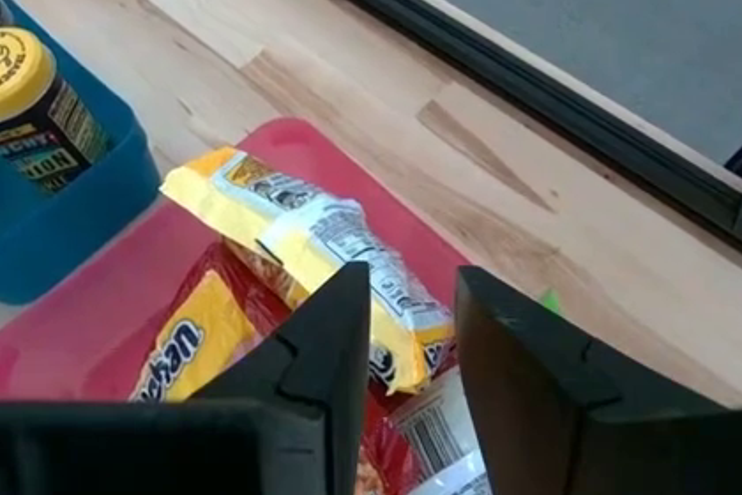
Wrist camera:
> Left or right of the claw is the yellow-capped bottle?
Left.
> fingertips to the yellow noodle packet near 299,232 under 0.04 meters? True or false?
False.
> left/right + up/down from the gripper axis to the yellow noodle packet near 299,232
Left: 0.033 meters, then down: 0.028 meters.
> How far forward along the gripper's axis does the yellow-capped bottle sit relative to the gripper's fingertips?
0.157 meters.
